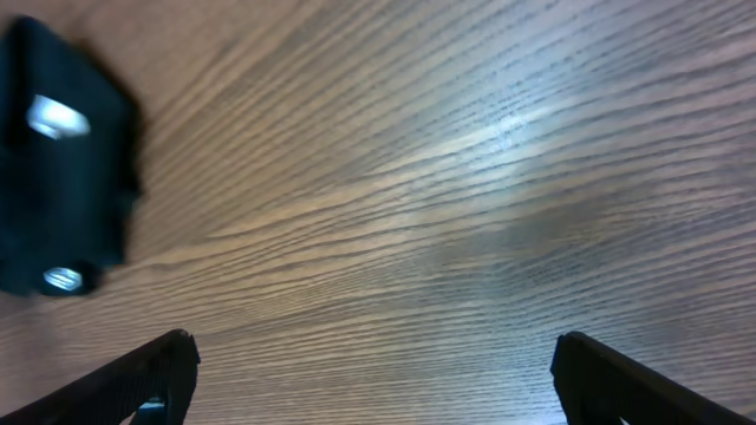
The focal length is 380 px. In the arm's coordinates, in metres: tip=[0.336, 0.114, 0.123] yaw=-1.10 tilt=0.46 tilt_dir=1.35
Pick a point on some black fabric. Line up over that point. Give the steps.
Black fabric: at (69, 187)
Where the gripper would land: (459, 241)
Gap right in the picture ≈ -0.295 m
Gap up in the picture ≈ 0.022 m
Picture right, in the arm's axes = (cos(yaw), sin(yaw)) = (cos(-1.10), sin(-1.10)) = (0.454, -0.891)
Picture up, in the arm's axes = (-sin(yaw), cos(yaw)) = (0.891, 0.454)
Move = gap right × picture right + gap up × picture up = -0.295 × (0.454, -0.891) + 0.022 × (0.891, 0.454) = (-0.114, 0.273) m
Goal = tip + move = (0.336, 0.114) + (-0.114, 0.273) = (0.222, 0.387) m
Length of the move = √((-0.114)² + 0.273²) = 0.296 m
Lined up before the move (within 0.02 m)? 0.296 ≥ 0.02, so no
